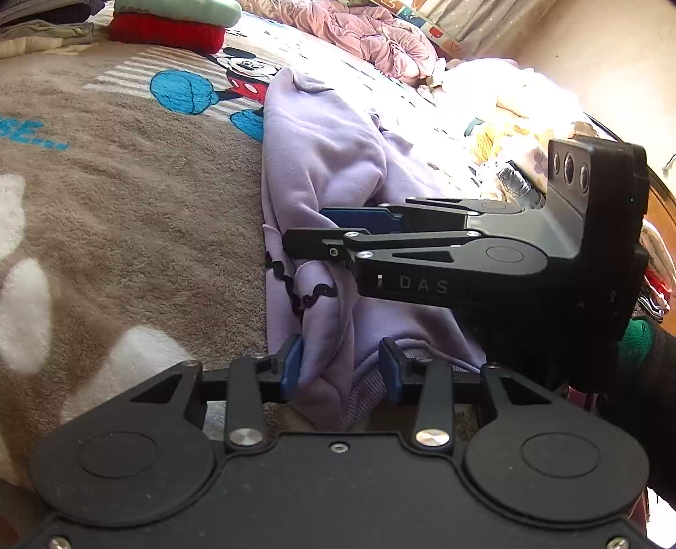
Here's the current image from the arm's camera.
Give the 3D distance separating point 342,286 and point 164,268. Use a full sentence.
A straight line from point 342,286 to point 164,268 would be 95 mm long.
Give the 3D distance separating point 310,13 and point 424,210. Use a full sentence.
A straight line from point 310,13 to point 424,210 would be 1420 mm long.
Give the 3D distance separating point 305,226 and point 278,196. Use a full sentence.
A straight line from point 305,226 to point 278,196 would be 30 mm long.
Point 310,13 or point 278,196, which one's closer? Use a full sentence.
In the depth comparison of point 278,196 and point 310,13, the closer one is point 278,196.
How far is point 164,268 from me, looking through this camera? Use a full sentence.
By my estimate, point 164,268 is 143 mm from the camera.
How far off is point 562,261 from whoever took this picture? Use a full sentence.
Looking through the camera, point 562,261 is about 111 mm away.
